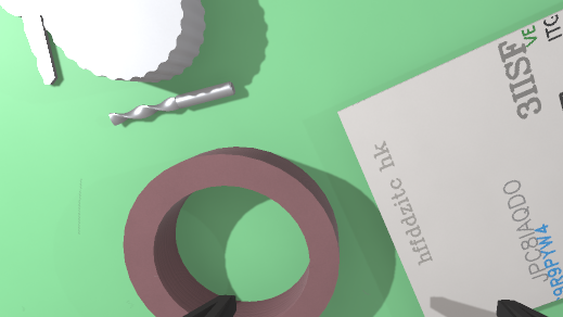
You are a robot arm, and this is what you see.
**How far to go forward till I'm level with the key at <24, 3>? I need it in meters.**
About 0.063 m

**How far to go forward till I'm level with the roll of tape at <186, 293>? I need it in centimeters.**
About 6.2 cm

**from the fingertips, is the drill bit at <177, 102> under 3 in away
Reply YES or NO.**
NO

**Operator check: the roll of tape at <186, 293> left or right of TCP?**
Left

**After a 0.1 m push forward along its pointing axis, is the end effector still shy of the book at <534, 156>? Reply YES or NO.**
NO

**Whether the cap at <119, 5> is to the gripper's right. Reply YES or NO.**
NO

